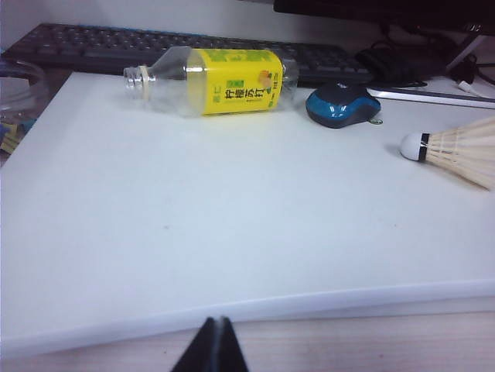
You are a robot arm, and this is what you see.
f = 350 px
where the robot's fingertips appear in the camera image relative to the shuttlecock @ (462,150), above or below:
below
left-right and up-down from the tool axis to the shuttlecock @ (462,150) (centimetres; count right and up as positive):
(+19.3, -4.5)
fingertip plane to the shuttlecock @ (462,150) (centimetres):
22.8
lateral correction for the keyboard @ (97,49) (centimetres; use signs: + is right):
-18.0
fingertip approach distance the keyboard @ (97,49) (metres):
0.377
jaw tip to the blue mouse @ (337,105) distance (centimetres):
31.8
